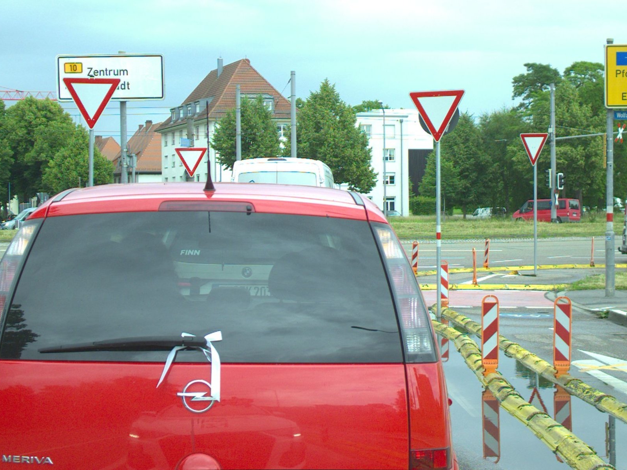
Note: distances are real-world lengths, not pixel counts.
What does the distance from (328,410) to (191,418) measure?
405mm

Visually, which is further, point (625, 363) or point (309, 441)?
point (625, 363)

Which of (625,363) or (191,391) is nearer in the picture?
(191,391)

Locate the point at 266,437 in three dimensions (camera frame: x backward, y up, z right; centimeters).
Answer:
(-393, -59, -14)

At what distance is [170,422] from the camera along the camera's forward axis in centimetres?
386

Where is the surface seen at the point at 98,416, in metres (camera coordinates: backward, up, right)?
(-3.92, -0.53, -0.63)

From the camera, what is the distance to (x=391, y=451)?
157 inches

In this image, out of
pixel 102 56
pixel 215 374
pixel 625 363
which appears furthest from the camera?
pixel 102 56

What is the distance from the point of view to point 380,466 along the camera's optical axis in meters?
3.98

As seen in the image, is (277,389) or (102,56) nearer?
(277,389)

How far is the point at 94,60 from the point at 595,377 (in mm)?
13097

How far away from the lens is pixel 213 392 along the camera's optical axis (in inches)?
155

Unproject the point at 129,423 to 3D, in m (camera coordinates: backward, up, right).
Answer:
(-3.92, -0.55, -0.54)

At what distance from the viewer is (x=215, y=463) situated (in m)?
3.93

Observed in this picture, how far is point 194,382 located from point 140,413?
0.60 feet

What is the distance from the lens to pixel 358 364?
4.02m

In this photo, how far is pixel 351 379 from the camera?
155 inches

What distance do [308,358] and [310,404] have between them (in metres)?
0.13

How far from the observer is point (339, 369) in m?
4.14

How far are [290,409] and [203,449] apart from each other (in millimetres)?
279

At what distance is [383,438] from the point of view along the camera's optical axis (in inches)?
156

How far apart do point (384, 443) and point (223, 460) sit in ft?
1.57

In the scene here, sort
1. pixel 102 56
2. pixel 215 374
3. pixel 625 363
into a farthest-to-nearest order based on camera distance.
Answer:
pixel 102 56 → pixel 625 363 → pixel 215 374
